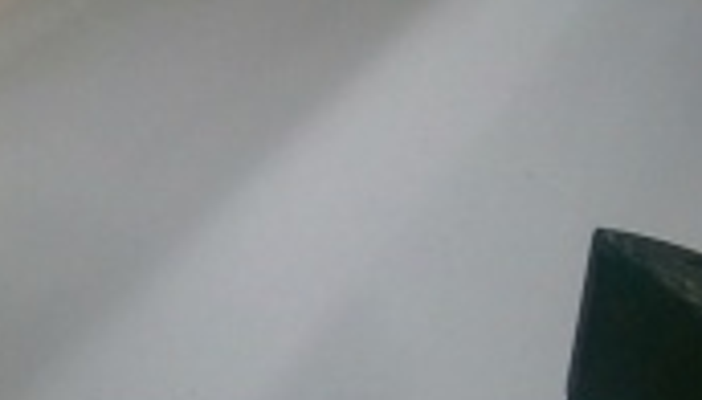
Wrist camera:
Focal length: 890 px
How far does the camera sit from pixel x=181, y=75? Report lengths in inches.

Roughly 9.8 in from the viewpoint.

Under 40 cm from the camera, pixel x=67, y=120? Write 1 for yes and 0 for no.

1

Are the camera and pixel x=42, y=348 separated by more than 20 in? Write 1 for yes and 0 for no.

0

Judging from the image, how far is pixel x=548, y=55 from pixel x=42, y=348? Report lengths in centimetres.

Just about 18.4 cm.

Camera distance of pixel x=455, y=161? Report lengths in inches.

Estimated at 9.8 in.

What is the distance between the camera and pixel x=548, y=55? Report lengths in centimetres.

I'd say 29.2 cm.

